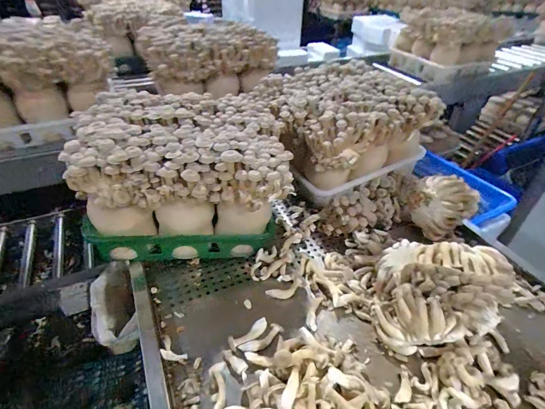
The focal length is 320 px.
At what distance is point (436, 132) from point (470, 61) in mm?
625

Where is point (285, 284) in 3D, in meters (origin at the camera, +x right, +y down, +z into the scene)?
(0.031, 0.191, 0.758)

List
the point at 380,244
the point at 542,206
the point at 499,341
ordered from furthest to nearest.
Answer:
1. the point at 542,206
2. the point at 380,244
3. the point at 499,341

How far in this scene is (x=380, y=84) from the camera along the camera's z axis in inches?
40.92

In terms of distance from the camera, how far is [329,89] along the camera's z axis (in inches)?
40.15

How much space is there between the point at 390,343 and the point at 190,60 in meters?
1.028

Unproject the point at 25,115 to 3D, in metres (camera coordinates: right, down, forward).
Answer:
(-0.794, -0.286, 1.020)

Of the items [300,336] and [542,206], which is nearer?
[300,336]

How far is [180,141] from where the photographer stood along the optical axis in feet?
2.226

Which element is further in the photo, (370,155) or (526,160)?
(526,160)

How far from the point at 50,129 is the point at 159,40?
48.4 centimetres

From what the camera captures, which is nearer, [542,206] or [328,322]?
[328,322]

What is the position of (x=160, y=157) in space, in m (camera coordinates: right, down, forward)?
(-0.227, -0.095, 0.643)

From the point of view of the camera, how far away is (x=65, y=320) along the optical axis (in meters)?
1.564

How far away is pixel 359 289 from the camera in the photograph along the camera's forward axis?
74.2 cm

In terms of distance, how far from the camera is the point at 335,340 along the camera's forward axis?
634 mm

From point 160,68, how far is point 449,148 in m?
2.231

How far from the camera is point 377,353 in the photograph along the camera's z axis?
2.063ft

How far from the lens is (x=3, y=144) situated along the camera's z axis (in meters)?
1.006

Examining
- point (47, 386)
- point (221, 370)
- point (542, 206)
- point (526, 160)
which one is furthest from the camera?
point (526, 160)

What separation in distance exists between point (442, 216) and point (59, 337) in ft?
5.755

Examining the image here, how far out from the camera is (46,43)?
1000mm

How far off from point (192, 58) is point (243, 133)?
509 millimetres
